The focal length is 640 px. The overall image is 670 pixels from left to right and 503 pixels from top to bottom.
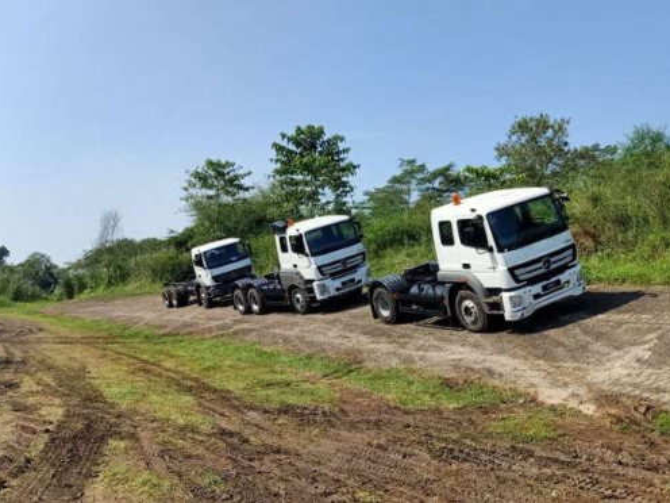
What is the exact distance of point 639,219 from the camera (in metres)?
16.2

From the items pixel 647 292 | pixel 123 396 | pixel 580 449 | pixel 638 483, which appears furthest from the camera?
pixel 647 292

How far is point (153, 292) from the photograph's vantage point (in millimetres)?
36333

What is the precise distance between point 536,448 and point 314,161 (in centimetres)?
2607

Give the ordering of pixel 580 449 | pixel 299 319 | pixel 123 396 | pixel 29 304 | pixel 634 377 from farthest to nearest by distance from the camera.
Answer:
pixel 29 304 → pixel 299 319 → pixel 123 396 → pixel 634 377 → pixel 580 449

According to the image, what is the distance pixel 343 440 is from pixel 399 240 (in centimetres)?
1938

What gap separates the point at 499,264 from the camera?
10.7m

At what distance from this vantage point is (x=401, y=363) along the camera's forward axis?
10325mm

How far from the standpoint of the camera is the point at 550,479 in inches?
197

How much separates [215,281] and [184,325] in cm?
412

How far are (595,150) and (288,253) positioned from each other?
29762 millimetres

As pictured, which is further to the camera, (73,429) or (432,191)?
(432,191)

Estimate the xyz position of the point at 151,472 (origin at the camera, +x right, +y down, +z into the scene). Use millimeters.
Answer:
(-1647, 1995, 5943)

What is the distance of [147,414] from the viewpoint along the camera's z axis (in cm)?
828

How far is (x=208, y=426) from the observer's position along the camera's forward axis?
751 cm

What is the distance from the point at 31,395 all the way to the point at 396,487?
696 centimetres

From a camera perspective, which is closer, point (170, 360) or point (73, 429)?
point (73, 429)

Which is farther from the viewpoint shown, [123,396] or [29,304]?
[29,304]

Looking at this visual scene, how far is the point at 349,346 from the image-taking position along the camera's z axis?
12174 mm

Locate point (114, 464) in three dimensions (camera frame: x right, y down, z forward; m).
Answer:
(-2.09, 2.02, 6.27)

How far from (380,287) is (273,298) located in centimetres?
554

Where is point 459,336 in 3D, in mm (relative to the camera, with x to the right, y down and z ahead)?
(2251, 1520, 11466)

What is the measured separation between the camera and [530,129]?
131 ft
